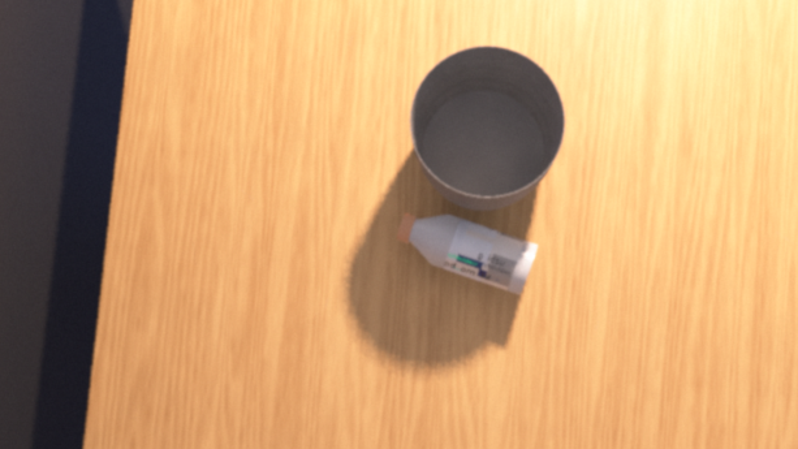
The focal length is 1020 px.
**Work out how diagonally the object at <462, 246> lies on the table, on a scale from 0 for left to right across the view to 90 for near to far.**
20 deg

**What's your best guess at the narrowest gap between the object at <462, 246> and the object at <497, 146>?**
0.013m

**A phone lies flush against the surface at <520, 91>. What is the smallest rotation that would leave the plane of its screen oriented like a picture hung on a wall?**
8 deg

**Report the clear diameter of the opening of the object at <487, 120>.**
0.153m

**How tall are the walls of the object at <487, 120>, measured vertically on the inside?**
0.115m

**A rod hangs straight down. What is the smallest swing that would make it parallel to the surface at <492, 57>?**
2 deg

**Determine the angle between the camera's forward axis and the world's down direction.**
10 deg

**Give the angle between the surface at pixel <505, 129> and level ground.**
0 deg

